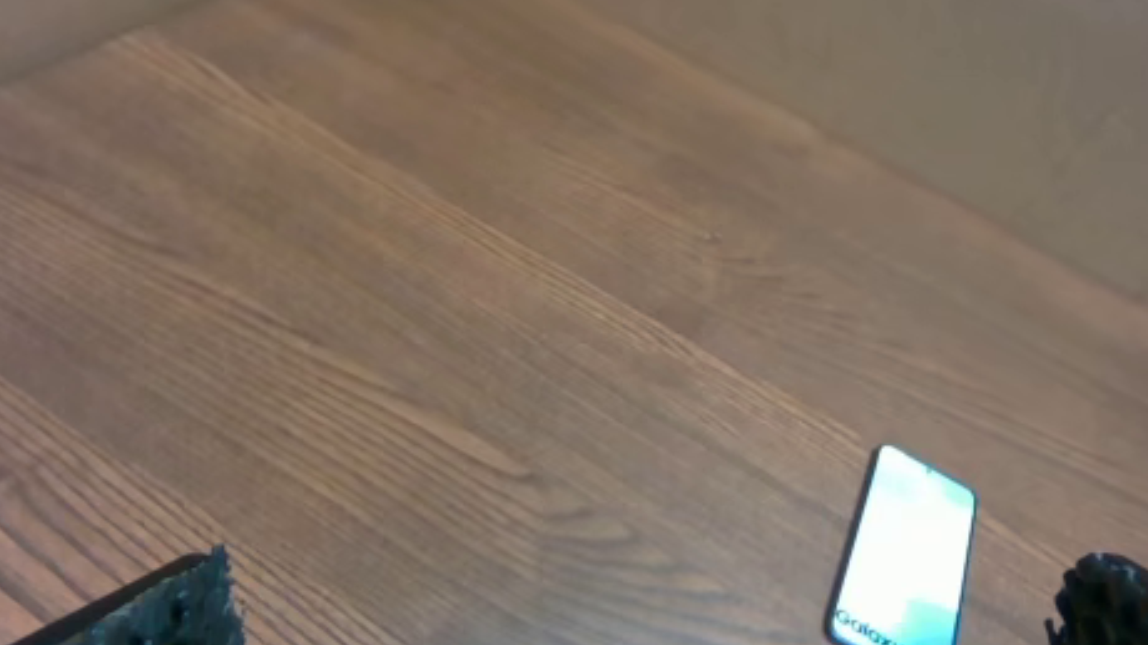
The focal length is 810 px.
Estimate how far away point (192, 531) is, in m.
0.396
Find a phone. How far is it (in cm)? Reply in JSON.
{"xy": [907, 561], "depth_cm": 50.5}
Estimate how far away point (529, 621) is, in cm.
41.7
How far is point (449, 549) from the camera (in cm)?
43.0
